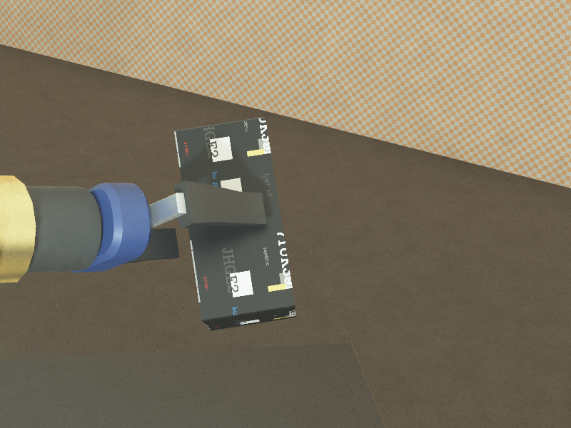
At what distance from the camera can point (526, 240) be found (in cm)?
291.4

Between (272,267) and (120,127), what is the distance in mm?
2687

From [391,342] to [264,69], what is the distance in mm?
1291

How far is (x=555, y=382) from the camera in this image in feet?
7.776

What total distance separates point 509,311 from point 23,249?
2046 mm

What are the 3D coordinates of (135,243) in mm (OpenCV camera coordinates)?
(-90, 18, 715)

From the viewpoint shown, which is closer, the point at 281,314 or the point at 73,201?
the point at 73,201

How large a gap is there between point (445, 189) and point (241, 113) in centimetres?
71.8

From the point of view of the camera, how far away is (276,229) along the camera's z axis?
77.2 centimetres

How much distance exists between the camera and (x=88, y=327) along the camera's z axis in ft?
8.041

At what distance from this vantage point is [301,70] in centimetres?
346.3

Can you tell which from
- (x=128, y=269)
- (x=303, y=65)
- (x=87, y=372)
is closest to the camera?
(x=87, y=372)

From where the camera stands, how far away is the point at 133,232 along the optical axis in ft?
2.334

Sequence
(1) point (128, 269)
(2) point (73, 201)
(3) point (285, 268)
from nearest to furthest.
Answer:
(2) point (73, 201) → (3) point (285, 268) → (1) point (128, 269)

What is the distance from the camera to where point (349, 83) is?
3.403 metres

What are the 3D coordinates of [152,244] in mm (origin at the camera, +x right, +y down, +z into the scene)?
(-92, 21, 821)

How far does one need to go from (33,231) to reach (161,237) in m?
0.161

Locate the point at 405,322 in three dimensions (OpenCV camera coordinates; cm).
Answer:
(25.5, 23.2, 254.0)

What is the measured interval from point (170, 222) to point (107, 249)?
218.4cm

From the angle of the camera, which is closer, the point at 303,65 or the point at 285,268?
the point at 285,268

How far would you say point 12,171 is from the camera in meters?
3.096

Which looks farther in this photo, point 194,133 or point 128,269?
point 128,269

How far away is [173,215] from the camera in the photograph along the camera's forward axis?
2.316ft
